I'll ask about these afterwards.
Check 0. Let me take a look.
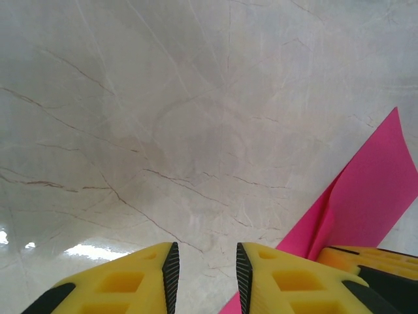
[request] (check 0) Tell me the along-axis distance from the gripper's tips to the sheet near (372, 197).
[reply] 99 millimeters.
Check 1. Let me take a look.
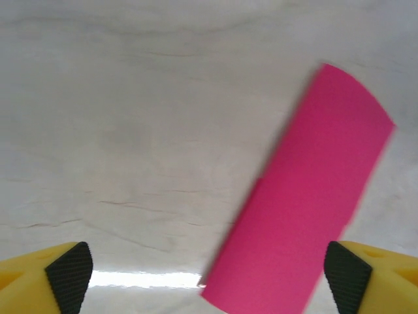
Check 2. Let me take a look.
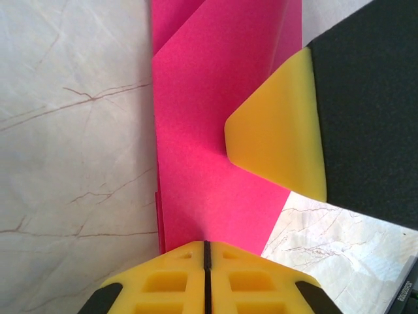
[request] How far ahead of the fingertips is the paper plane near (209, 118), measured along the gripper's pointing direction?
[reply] 27 millimeters.
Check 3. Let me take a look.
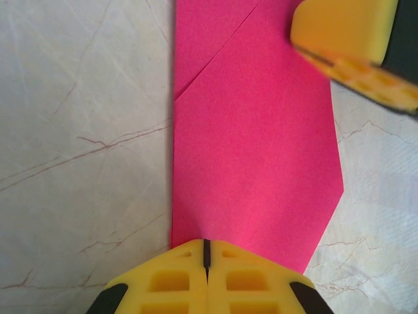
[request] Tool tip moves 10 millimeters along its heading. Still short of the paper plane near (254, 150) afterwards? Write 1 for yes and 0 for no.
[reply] 1
